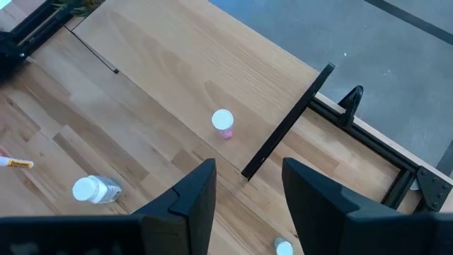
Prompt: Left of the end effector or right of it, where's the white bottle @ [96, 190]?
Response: left

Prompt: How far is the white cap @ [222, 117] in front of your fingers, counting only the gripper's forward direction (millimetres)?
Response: approx. 175 millimetres

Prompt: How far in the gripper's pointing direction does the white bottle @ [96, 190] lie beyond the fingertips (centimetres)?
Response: approx. 24.2 centimetres

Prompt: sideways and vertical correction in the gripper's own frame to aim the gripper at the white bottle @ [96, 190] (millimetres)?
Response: left by 250 millimetres; down by 188 millimetres

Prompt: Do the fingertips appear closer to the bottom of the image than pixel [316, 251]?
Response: no

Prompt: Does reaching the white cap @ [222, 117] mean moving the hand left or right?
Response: left

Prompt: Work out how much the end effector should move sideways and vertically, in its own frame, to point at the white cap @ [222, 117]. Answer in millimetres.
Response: left by 22 millimetres; down by 31 millimetres

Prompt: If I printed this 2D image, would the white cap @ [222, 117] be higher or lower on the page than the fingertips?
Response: higher

